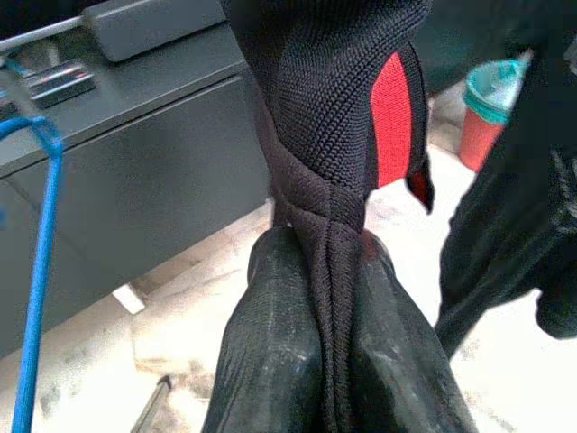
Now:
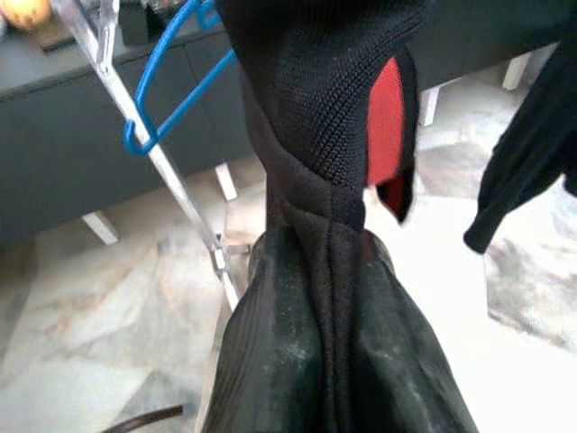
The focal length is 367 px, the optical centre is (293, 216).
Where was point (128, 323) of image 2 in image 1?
out of view
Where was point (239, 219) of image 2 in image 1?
[151, 338]
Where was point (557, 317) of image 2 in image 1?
[518, 397]
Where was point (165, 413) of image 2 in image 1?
out of view
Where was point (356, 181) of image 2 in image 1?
on the gripper
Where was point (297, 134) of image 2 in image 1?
on the gripper
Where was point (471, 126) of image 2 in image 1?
hidden
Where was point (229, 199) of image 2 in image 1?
[134, 313]
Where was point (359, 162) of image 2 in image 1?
on the gripper
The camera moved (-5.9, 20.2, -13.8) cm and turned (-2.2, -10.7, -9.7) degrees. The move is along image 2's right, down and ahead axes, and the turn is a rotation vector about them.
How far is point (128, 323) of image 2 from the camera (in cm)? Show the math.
Match in image 1: out of view, so can't triangulate
Depth by eye ~ 90.5 cm
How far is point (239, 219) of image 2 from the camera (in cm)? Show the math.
Match in image 1: (151, 338)
Lens distortion: small
Corrected for the turn = (151, 338) rotated by (2.2, 10.7, 9.7) degrees = (210, 298)
Disparity in y = 298 - 219 = 79 px
Pixels from centre = 298 - 216 = 82 px
Depth = (focal length * move down - pixels from centre * move ahead) / disparity = (367 * 20.2 - 82 * (-13.8)) / 79 = (7413.4 - (-1131.6)) / 79 = 8545 / 79 = 108.2 cm
